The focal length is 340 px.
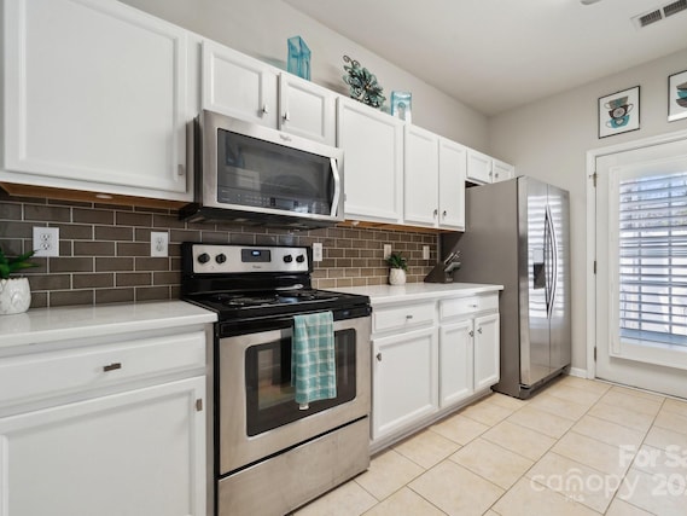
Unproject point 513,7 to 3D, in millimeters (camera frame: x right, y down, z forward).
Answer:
(1117, -1634, 2149)

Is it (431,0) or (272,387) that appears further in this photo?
(431,0)

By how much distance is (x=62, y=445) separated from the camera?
1.04 meters

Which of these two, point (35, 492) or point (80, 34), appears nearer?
point (35, 492)

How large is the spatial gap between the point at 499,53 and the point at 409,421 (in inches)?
111

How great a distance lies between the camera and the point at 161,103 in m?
1.46

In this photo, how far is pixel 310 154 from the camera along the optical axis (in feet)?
5.90

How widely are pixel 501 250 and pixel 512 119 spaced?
1807mm

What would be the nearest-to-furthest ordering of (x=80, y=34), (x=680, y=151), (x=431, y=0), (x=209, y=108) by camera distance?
(x=80, y=34)
(x=209, y=108)
(x=431, y=0)
(x=680, y=151)

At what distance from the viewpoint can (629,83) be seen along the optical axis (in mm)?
2802

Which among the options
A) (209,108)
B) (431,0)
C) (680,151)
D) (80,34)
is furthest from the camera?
(680,151)

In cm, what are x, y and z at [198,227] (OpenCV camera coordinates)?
(-77, -16, 183)

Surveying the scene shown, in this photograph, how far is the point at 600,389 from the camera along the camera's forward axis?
278cm

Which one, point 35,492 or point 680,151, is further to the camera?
point 680,151

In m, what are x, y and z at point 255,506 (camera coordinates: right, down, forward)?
(-0.35, 1.00, 1.36)

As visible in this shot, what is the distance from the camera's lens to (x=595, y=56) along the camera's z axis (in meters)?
2.64

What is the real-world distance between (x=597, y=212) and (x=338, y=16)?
273 centimetres

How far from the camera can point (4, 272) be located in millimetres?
1272

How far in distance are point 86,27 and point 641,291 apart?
389 cm

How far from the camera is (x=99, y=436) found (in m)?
1.09

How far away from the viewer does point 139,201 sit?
1574 mm

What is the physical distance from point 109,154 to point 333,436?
5.09 ft

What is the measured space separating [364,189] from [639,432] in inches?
92.9
